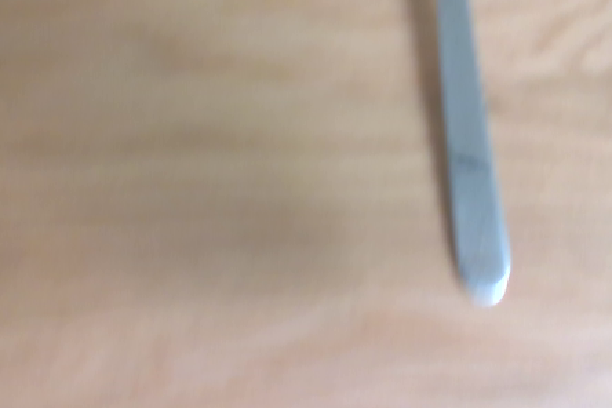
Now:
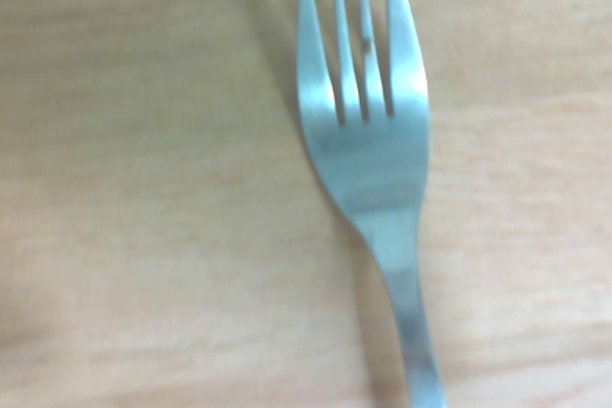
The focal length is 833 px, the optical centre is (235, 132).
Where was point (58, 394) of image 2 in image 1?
out of view
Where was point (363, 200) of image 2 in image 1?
out of view
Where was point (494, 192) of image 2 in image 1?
out of view
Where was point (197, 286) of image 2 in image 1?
out of view
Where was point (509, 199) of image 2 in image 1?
out of view
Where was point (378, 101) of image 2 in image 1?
out of view
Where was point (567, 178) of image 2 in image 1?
out of view
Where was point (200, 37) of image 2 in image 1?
out of view
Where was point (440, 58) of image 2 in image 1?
out of view
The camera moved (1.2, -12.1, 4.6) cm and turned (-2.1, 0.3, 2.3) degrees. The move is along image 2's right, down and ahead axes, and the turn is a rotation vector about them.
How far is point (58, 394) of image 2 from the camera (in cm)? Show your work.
Match in image 1: out of view, so can't triangulate
Depth by eye ≈ 18.4 cm
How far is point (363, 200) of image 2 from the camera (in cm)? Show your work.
Match in image 1: out of view, so can't triangulate
Depth by eye ≈ 18.3 cm
